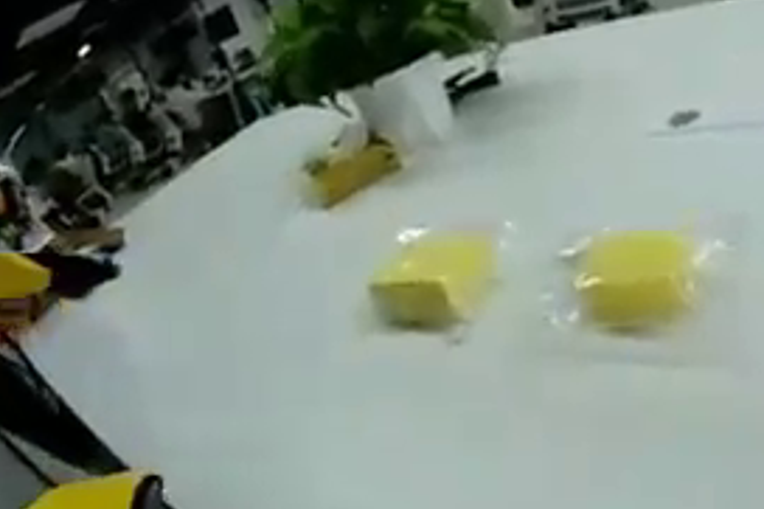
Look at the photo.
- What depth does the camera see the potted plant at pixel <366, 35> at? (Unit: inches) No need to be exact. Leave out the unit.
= 30
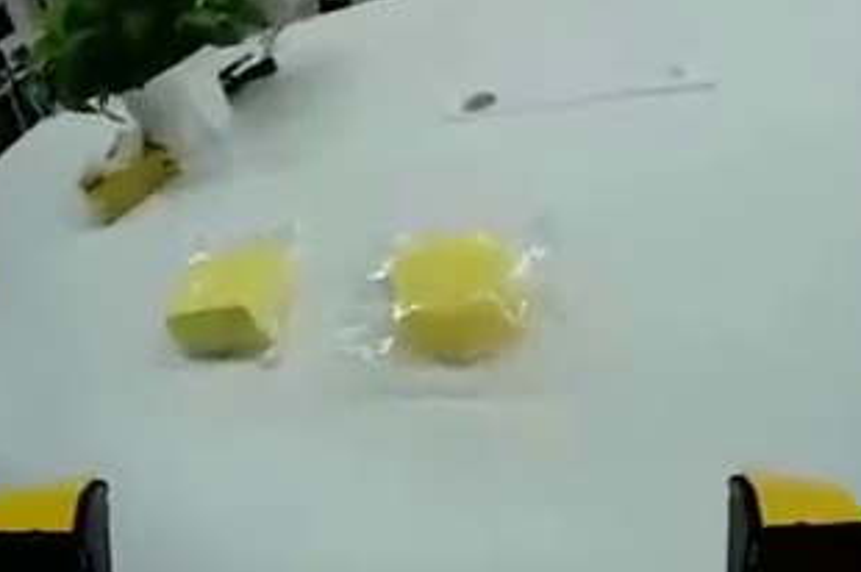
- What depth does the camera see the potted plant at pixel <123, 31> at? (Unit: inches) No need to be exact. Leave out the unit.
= 26
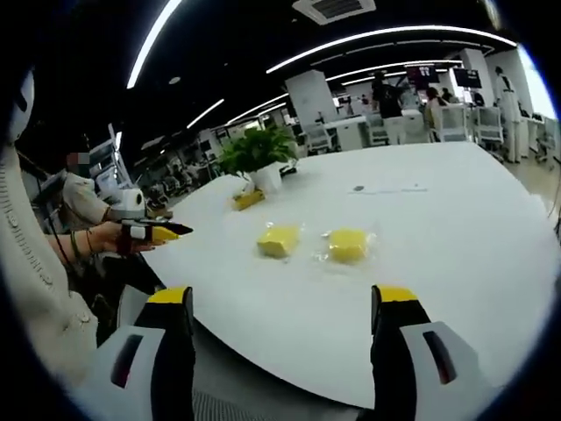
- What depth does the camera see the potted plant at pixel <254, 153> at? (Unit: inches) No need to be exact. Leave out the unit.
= 29
